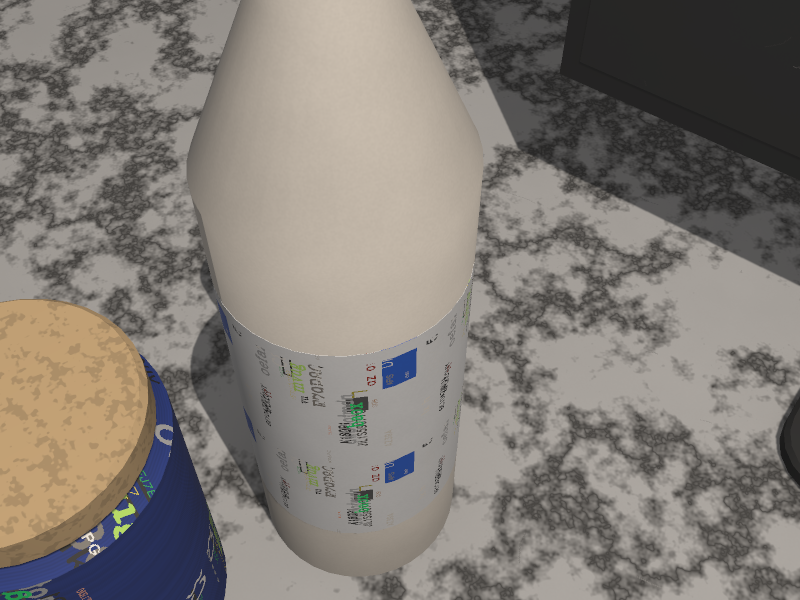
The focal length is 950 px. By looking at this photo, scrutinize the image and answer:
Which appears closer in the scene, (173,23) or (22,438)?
(22,438)

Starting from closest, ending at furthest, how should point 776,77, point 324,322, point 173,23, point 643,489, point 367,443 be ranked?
point 324,322, point 367,443, point 776,77, point 643,489, point 173,23

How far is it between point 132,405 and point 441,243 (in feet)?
0.319

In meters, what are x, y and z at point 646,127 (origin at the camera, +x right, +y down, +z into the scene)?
(0.136, -0.095, 0.525)

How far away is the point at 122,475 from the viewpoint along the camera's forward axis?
0.251m

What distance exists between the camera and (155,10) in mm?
591

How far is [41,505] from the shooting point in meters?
0.241

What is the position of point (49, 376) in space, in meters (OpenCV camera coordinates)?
(-0.097, 0.021, 0.265)

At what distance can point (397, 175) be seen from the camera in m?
0.214

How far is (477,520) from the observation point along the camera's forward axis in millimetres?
382

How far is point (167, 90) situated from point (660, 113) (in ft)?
0.926

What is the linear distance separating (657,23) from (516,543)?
0.215 meters

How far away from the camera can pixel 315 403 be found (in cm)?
26.9

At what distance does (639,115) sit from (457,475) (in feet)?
0.814

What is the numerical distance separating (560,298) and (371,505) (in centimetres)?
17.2

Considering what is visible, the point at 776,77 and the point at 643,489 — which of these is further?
the point at 643,489

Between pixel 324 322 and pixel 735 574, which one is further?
pixel 735 574

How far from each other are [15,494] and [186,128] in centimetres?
31.8

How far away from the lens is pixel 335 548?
1.144 feet

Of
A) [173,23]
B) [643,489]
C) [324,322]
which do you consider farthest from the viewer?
[173,23]

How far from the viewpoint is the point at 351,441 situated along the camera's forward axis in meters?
0.285

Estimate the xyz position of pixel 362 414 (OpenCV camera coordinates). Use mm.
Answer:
(-11, 33, 273)

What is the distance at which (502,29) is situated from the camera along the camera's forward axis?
1.900 feet
